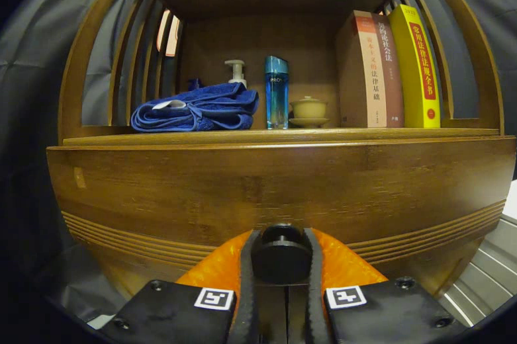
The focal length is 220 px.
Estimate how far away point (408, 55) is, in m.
0.315
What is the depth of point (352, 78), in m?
0.424
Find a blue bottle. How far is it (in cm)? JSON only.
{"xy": [274, 63], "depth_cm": 46.5}
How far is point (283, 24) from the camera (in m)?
0.522
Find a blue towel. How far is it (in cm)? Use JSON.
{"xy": [218, 106], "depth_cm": 29.1}
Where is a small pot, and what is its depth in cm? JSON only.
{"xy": [309, 108], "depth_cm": 45.4}
